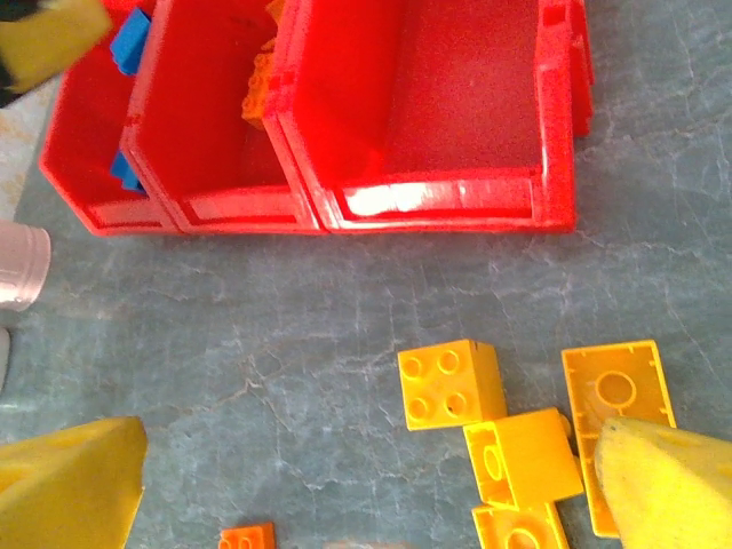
the surface at (451, 118) ↔ the surface at (629, 58) distance (inches) = 3.4
camera range gap the surface at (174, 249) over the surface at (629, 58) (inches) = 5.8
camera range to the surface at (323, 451) (inches) = 9.5
the surface at (374, 495) range from camera (inches) = 8.7
shallower of the surface at (152, 198) and the surface at (451, 118) = surface at (451, 118)
viewer distance to the surface at (595, 239) (inches) = 7.7
